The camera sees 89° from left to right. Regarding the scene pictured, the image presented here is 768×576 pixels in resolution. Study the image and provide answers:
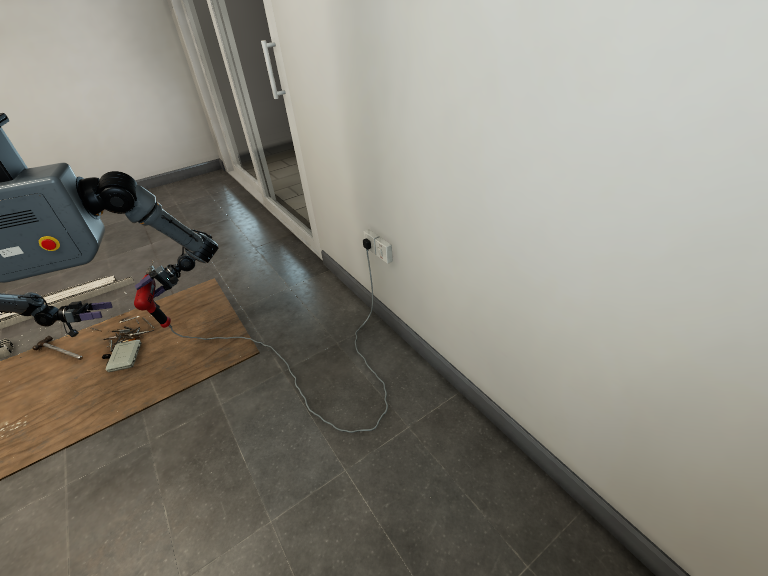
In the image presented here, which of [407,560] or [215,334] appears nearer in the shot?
[407,560]

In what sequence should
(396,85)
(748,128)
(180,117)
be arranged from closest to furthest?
(748,128), (396,85), (180,117)

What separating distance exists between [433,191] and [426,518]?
3.397 ft

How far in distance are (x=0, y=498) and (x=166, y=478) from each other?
1.916 feet

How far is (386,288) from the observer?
71.83 inches

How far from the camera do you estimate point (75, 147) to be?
3.15 meters

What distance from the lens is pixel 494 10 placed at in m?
0.82

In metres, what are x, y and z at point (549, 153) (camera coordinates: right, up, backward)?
(0.359, 0.292, -0.850)

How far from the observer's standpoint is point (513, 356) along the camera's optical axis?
124.0 cm

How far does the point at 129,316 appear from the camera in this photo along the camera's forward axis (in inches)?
83.82

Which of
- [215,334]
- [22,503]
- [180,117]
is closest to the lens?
[22,503]

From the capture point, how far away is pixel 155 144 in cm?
344.8

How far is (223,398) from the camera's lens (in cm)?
166.4

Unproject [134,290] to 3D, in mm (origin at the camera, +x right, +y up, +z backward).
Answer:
(-1485, -15, -2333)

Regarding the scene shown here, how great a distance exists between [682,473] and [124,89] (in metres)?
4.10

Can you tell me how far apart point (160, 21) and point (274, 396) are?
319.2 cm

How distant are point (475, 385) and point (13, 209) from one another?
5.038 ft

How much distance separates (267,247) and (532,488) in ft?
6.74

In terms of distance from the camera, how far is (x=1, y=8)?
8.501 feet

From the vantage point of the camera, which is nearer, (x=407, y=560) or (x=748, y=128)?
(x=748, y=128)

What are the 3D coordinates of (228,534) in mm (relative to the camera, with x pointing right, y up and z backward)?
(-494, -783, -1245)

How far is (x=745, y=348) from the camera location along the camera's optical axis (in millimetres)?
688

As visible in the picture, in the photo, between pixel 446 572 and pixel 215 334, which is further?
pixel 215 334
